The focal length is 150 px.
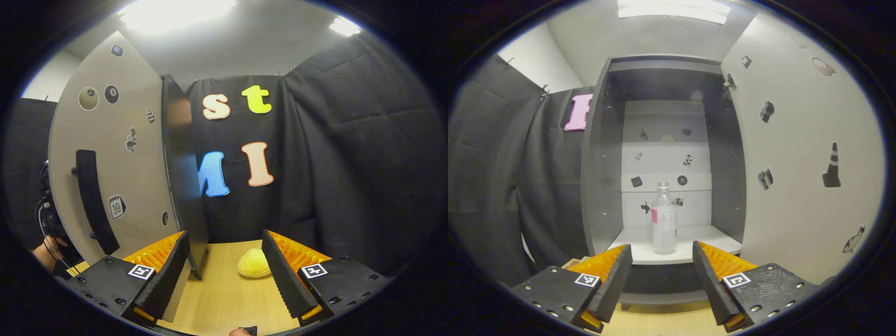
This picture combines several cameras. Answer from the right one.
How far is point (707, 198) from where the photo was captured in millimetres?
576

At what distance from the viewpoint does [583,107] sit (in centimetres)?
82.3

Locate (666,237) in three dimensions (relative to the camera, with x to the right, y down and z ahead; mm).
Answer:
(-10, 183, 312)

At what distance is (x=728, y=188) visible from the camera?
1.453 ft

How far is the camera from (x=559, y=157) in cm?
71.6

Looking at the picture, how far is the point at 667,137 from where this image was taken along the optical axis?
0.615 meters

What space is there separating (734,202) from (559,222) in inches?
36.01

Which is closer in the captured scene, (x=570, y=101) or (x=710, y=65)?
(x=710, y=65)

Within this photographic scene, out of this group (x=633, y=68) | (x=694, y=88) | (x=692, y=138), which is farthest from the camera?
(x=692, y=138)

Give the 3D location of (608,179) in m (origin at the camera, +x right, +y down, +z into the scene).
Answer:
(-0.184, 0.039, 0.402)

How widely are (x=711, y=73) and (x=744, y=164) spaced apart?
0.353 metres

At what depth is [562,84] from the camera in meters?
1.425

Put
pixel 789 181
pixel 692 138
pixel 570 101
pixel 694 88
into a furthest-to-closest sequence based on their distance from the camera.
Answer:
pixel 570 101, pixel 692 138, pixel 694 88, pixel 789 181

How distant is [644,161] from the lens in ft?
1.916

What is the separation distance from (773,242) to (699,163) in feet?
1.472

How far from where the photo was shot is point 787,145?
19.5cm

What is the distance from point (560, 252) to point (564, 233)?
0.630ft

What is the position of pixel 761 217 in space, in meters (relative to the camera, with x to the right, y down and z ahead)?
(0.188, 0.116, 0.255)

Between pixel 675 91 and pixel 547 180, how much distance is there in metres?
0.894

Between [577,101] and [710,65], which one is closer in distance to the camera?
[710,65]

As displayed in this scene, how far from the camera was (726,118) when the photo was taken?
434 mm

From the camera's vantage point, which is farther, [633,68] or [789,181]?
[633,68]

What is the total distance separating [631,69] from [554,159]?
0.751 metres
